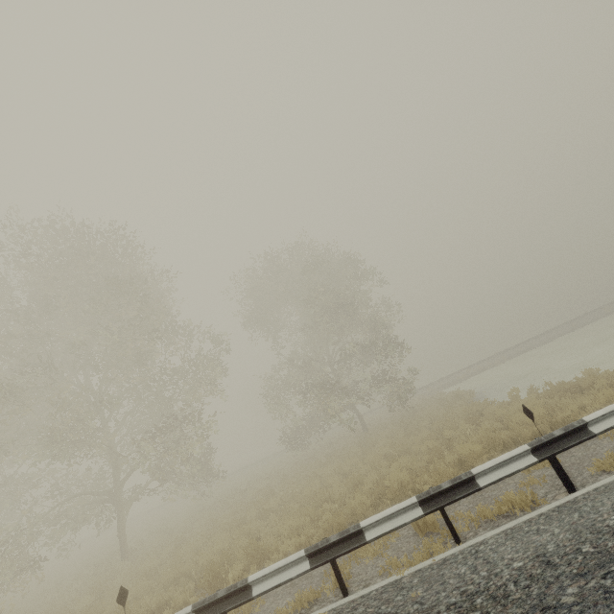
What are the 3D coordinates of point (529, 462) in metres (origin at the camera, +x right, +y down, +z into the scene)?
(3.54, 2.48, 4.89)

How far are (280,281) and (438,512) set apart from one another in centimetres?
1910

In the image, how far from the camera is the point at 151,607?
26.1 feet

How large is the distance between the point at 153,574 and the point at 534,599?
12943 millimetres

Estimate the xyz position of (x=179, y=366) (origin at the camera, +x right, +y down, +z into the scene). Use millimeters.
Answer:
(-7363, 3473, 17781)

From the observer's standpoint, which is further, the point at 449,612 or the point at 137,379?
the point at 137,379

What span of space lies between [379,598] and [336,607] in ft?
2.40

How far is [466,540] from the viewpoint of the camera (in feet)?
16.3

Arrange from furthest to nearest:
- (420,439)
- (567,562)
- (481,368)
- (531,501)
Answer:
(481,368) → (420,439) → (531,501) → (567,562)

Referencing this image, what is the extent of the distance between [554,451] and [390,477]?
4131 mm

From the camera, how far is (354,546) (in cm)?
486

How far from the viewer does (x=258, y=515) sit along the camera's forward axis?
1272 centimetres

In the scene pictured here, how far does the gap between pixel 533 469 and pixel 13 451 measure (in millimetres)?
18785

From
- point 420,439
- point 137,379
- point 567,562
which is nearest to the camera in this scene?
point 567,562

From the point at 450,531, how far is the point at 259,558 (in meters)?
4.99

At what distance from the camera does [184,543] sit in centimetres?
1324

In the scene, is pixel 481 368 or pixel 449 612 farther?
pixel 481 368

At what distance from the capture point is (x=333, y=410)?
18.6 meters

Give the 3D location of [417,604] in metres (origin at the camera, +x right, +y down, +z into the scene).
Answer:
(1.37, 3.69, 3.80)

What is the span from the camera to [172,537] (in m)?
15.2

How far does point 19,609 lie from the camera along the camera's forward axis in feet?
44.3

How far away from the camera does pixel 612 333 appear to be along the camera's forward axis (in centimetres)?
2303

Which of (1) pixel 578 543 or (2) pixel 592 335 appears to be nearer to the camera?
(1) pixel 578 543
